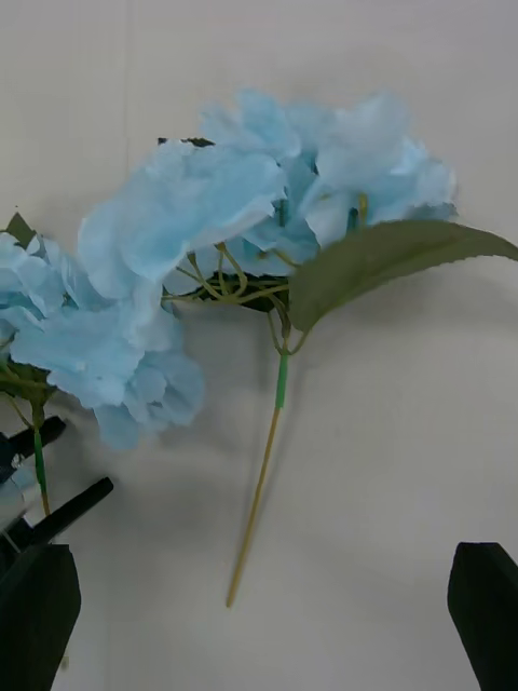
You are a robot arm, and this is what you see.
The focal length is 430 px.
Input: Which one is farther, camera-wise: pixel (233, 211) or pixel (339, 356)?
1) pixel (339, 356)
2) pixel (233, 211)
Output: 1) pixel (339, 356)
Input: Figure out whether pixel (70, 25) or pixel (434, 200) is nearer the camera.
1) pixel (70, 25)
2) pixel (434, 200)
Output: 2) pixel (434, 200)
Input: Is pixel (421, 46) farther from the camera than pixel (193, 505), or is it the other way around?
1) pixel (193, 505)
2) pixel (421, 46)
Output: 1) pixel (193, 505)
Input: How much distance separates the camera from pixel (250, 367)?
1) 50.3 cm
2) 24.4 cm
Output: 2) 24.4 cm
